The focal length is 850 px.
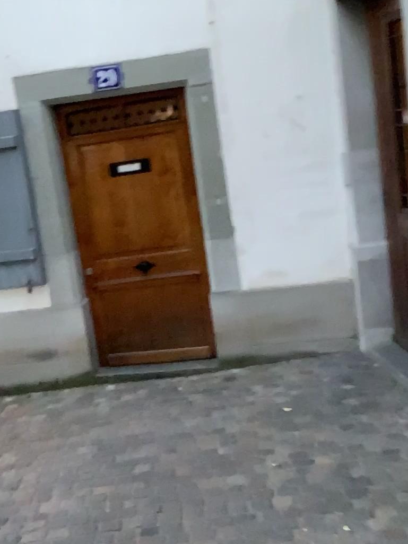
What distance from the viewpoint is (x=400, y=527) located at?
3219 millimetres

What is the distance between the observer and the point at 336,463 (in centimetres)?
393

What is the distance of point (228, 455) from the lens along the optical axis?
13.9ft

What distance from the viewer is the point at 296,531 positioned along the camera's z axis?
331 cm
